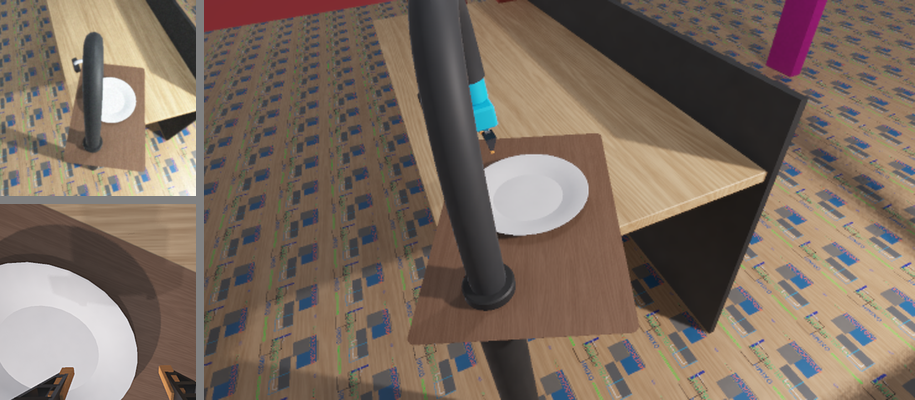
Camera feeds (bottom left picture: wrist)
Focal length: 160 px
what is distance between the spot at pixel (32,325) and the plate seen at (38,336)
Approximately 1.9 centimeters.

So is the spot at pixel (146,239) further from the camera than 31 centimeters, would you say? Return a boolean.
False

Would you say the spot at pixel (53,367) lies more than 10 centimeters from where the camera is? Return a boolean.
True

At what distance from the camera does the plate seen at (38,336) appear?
Approximately 22.9 centimeters.

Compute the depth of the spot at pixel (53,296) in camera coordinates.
Approximately 20.4 centimeters.

